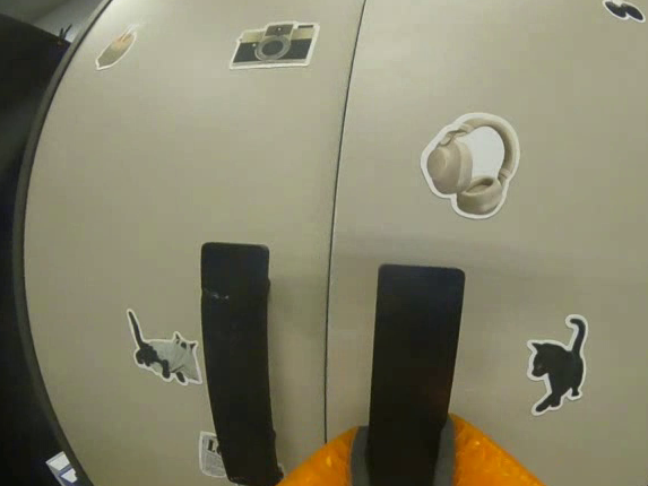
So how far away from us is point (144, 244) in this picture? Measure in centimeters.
18 centimeters.
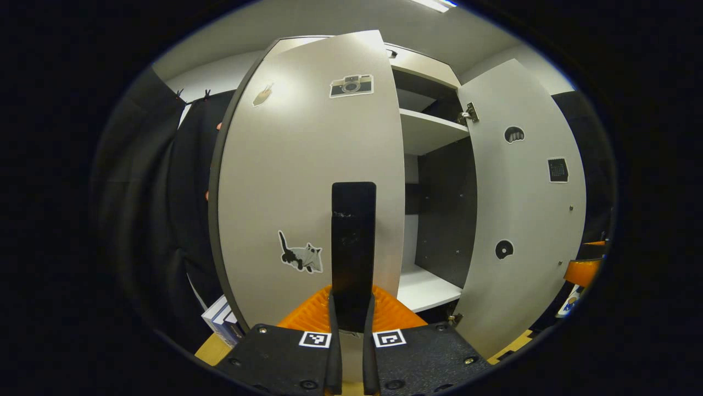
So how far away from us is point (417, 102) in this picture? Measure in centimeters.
45 centimeters.
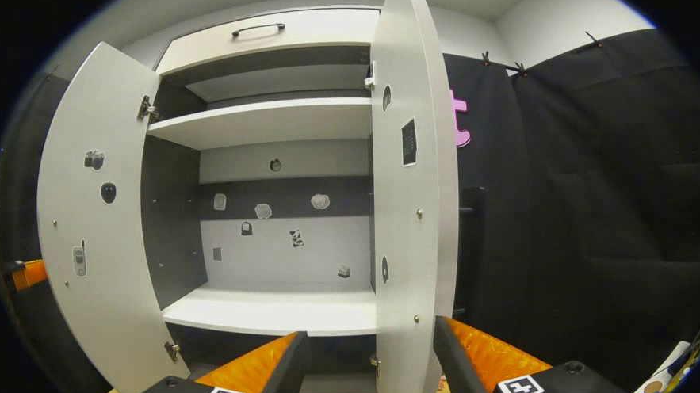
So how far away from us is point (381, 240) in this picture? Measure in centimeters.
20 centimeters.
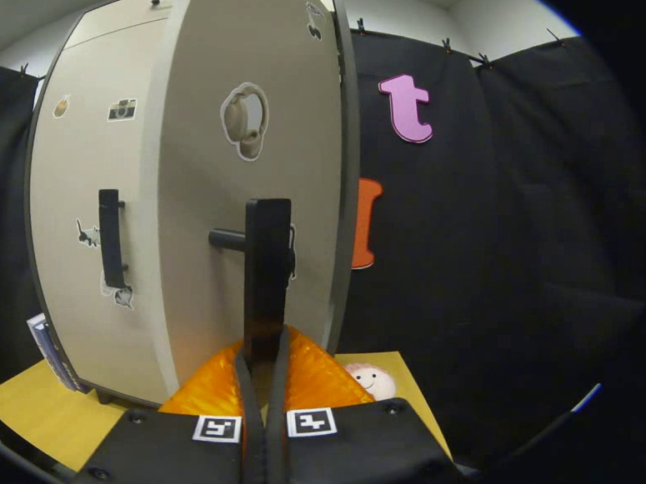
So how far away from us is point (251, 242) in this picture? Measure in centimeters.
11 centimeters.
